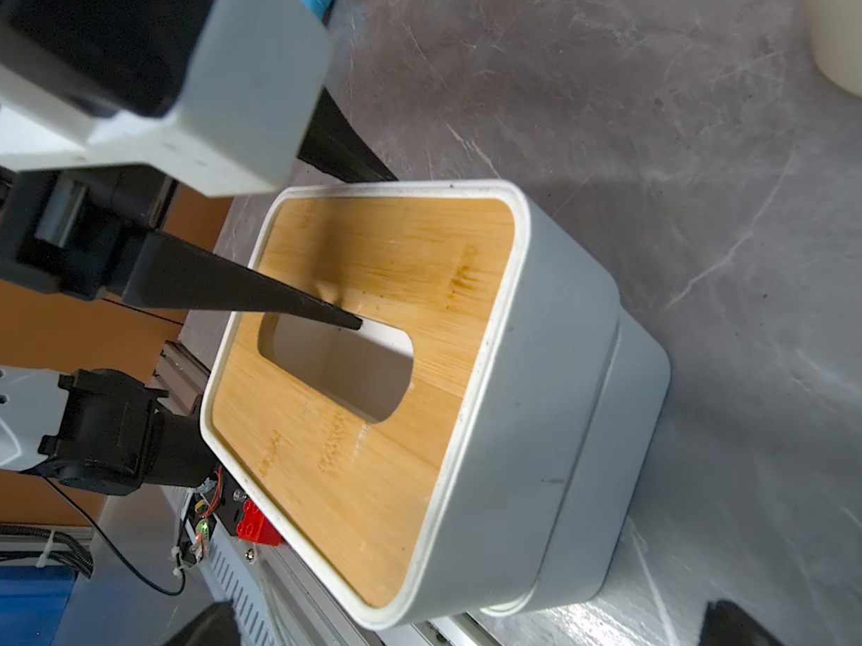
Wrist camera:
[request] What's the span of the bamboo-lidded tissue box seen at (435,443) along its longest direction? I need it in inches.
[reply] I'd say 8.2 inches.
[request] Tell me the distance from the viewpoint to the bamboo-lidded tissue box seen at (435,443). I need it in inches.
[reply] It's about 5.2 inches away.
